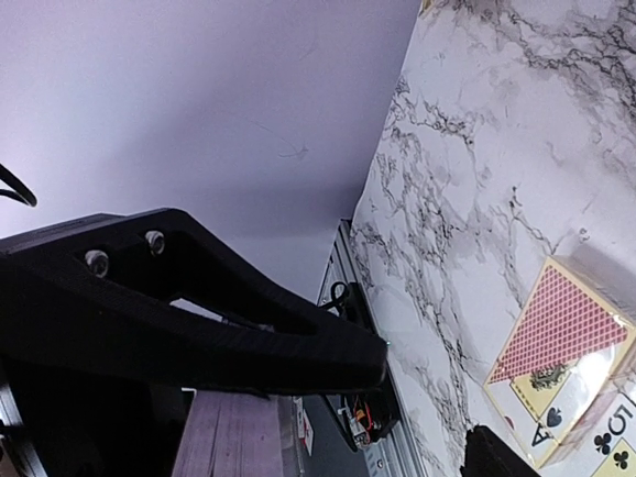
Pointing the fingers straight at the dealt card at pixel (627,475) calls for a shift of 130 millimetres right and 54 millimetres down.
